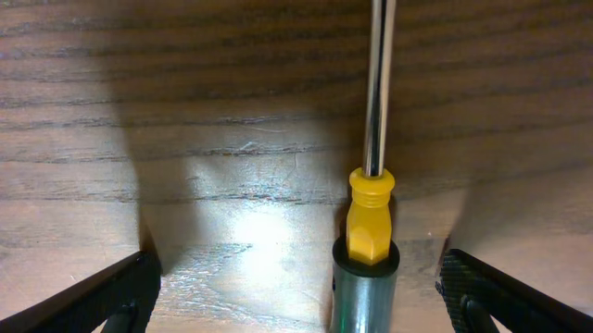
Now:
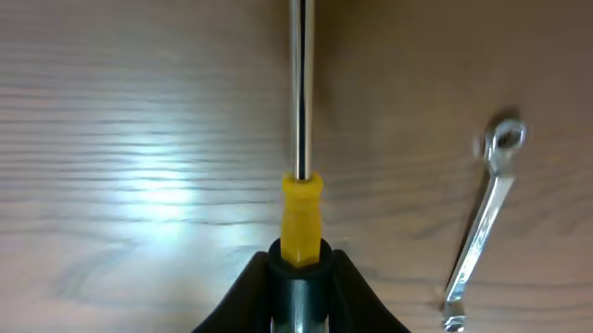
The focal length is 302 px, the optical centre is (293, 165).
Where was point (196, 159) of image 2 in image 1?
[77, 49]
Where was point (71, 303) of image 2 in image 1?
out of view
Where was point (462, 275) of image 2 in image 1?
out of view
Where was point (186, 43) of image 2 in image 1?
out of view
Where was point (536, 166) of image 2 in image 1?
out of view
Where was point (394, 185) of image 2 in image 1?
[553, 107]
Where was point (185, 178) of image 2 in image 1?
[67, 100]
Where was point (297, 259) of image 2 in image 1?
moved
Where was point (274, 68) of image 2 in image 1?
out of view
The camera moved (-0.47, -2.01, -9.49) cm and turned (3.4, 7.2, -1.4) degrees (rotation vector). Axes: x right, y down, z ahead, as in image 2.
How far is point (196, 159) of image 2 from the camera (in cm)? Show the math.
In image 1: (77, 49)
Lens distortion: small
Without the rotation = (77, 49) rotated by (-3.4, -7.2, 1.4) degrees = (23, 52)
Parallax in x = 23 - 196 = -173 px
Pixels from centre = 23 - 293 = -270 px
Depth = (focal length * move right - pixels from centre * move ahead) / parallax = (302 * (-0.47) - (-270) * (-9.49)) / (-173) = (-141.94 - 2562.3) / (-173) = -2704.24 / (-173) = 15.6 cm
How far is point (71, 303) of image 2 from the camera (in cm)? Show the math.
In image 1: out of view, so can't triangulate
Estimated depth: about 18.8 cm
